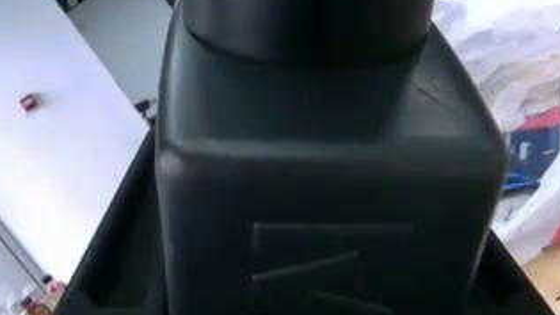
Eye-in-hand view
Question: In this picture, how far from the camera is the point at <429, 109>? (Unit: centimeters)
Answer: 6.5cm

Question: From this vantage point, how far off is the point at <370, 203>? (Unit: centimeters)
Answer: 6.1cm

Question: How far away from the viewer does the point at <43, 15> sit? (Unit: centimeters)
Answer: 370.9cm

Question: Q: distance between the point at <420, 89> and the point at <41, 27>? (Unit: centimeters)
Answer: 404.6cm

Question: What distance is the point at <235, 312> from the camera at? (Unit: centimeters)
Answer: 6.9cm

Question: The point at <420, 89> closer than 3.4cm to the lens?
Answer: no

